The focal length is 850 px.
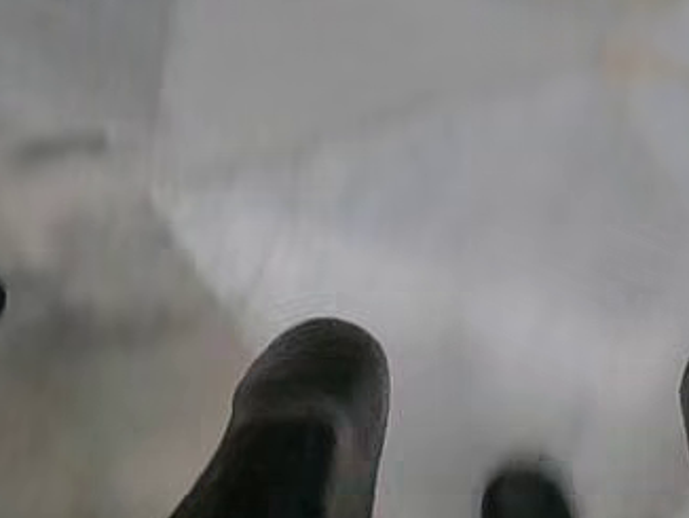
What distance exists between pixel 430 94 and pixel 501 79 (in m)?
0.053

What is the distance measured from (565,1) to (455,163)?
0.144 metres

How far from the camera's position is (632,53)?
24.12 inches

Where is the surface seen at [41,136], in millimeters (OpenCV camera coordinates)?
(-215, -86, 662)

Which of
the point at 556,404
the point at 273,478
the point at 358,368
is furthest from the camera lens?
the point at 556,404

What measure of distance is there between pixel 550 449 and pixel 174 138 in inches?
13.88

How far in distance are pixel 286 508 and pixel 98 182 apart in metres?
0.615

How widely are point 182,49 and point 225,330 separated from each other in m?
0.205

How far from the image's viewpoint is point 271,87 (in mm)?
637

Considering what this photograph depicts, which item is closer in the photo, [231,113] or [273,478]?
[273,478]

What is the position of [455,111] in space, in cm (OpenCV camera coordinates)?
(8.0, -10.5, 61.5)

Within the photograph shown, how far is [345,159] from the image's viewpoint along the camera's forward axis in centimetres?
62.4

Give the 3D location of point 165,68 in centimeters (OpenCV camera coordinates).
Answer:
(-12.5, -13.5, 65.1)

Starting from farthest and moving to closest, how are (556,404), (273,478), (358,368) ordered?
(556,404) → (358,368) → (273,478)

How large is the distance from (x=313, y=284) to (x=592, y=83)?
0.818 feet

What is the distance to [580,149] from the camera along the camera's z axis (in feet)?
2.011

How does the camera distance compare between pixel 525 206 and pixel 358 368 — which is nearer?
pixel 358 368

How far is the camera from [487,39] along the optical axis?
61.8 centimetres

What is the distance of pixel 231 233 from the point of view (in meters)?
0.632

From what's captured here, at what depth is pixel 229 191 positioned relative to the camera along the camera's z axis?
63.5cm

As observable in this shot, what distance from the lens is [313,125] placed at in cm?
63.0

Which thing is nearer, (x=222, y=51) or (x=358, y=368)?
(x=358, y=368)

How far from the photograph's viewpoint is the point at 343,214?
0.620 meters
